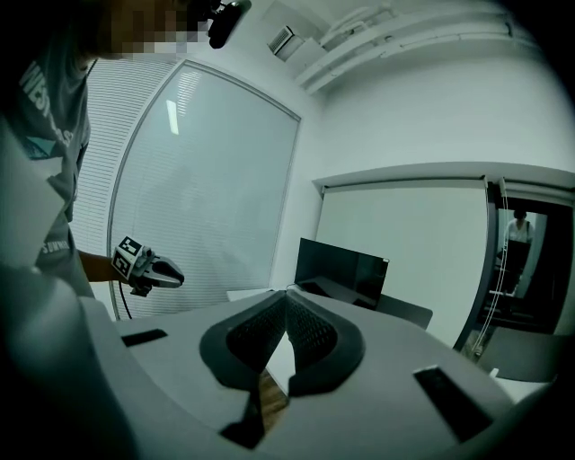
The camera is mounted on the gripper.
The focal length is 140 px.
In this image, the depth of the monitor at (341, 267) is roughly 72 centimeters.
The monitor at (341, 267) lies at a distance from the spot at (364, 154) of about 84 centimeters.
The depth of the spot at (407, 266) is 68 centimeters.
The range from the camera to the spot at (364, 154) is 89 centimeters.
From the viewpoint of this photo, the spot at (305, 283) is 94 centimeters away.
